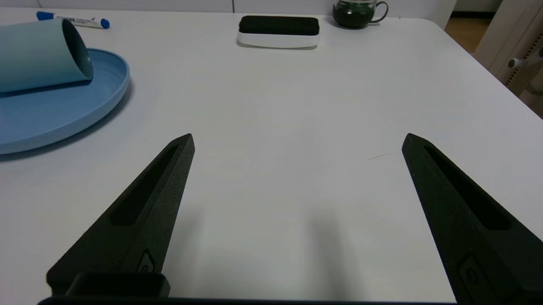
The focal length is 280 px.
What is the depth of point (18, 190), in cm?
22.7
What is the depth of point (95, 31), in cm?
48.1
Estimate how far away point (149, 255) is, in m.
0.08
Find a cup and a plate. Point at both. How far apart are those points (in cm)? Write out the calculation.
Cup: at (38, 55), depth ≈ 30.0 cm
Plate: at (59, 110), depth ≈ 30.2 cm
Gap in the image plane ≈ 6.4 cm
Depth gap = 30.2 - 30.0 = 0.2 cm
Total distance = √(gap in the image plane² + depth gap²) = √(6.4² + 0.2²) = 6.4 cm
